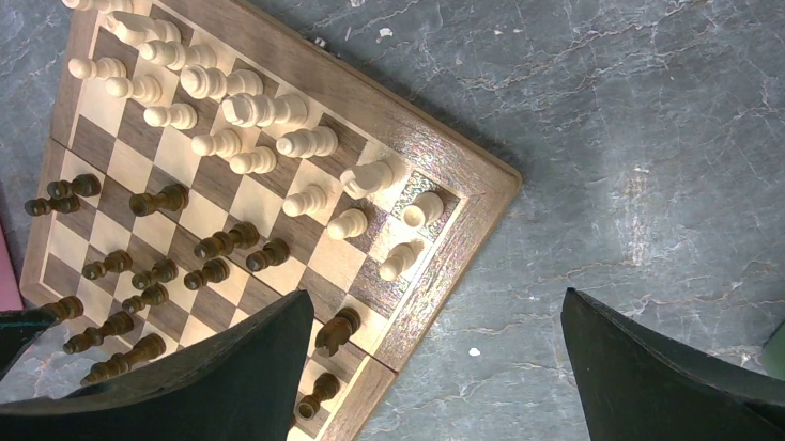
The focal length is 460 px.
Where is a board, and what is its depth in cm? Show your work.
Position in the image: (139, 156)
Edge pixels: (57, 103), (420, 339)
Size in the image = √((420 − 57)² + (339 − 103)²) = 433 px
True size ≈ 28.6 cm
Distance from the camera = focal length × true size / size in the image = 460 × 28.6 / 433 = 30.4 cm
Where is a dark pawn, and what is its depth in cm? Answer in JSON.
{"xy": [171, 201], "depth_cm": 28.8}
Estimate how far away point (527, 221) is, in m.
0.272
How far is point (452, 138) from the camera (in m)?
0.246
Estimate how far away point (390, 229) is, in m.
0.267
